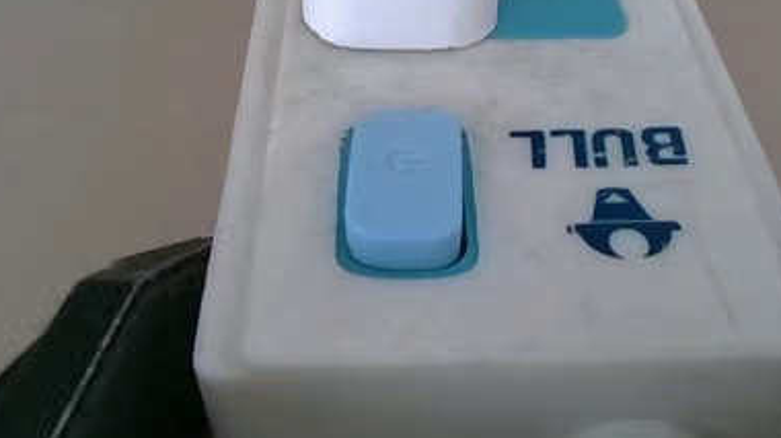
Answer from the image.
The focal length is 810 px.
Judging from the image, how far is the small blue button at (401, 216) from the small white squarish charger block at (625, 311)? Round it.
about 2 centimetres
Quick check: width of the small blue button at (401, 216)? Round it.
about 1 centimetre
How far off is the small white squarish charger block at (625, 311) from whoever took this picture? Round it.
about 7 centimetres
